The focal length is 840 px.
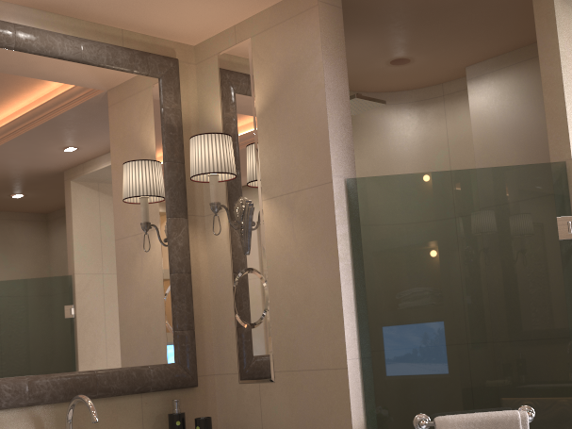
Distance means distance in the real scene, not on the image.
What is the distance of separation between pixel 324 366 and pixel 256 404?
0.40m

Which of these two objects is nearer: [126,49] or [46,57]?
[46,57]

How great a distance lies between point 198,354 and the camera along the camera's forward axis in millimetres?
3298

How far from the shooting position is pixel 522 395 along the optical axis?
589 centimetres

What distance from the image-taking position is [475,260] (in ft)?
20.8

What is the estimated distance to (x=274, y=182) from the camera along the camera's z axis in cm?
312

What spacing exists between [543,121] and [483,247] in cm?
271

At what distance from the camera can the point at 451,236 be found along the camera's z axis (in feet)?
21.1

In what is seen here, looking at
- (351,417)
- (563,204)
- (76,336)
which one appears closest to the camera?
(351,417)

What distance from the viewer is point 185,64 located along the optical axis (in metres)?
3.50

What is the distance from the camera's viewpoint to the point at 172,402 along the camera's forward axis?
3095 mm

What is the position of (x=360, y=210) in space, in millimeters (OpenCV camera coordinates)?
(575, -29, 6419)

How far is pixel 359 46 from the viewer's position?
3672mm

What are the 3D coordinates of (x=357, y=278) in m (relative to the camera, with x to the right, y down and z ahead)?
(0.49, 0.43, 5.63)

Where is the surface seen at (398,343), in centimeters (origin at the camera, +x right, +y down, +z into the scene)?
(83, 95, 610)

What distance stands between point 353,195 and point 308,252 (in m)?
2.93

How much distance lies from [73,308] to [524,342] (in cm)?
399

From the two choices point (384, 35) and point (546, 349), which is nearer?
point (384, 35)

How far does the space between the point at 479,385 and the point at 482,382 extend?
0.03m

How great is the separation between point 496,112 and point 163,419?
205 cm

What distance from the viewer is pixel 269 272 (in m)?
3.12

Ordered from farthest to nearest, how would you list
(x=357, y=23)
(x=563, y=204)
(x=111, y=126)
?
(x=563, y=204), (x=357, y=23), (x=111, y=126)

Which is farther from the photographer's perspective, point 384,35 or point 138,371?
point 384,35
